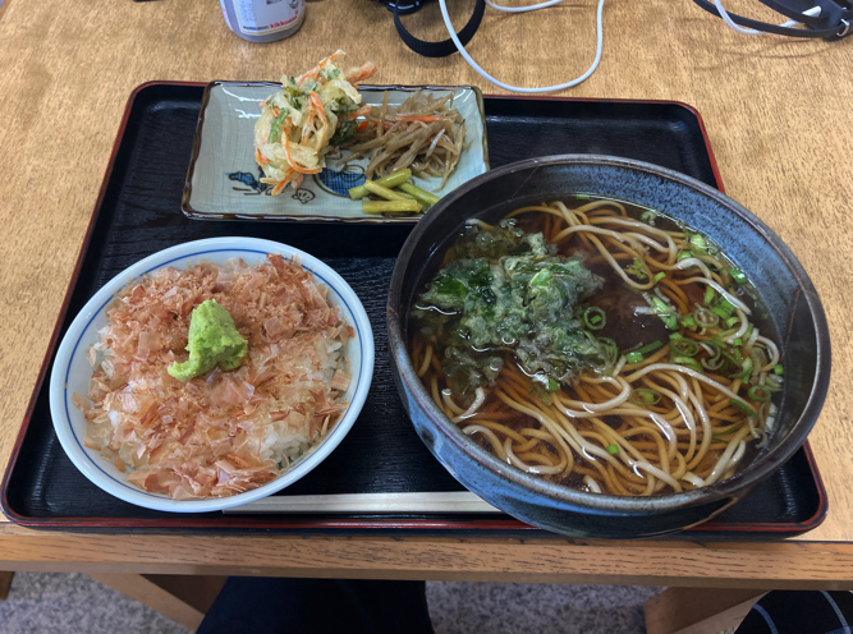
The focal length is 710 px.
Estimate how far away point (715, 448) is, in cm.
30.7
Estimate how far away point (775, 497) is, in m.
0.34
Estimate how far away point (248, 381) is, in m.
0.35
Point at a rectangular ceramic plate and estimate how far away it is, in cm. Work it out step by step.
Pixel: (317, 192)
Opposite edges: (189, 169), (484, 146)
Size in the image = √((484 − 189)² + (169 − 146)²) = 296 px
Physical size ≈ 19.0 cm
Depth = focal length × physical size / size in the image = 710 × 19.0 / 296 = 45.6 cm
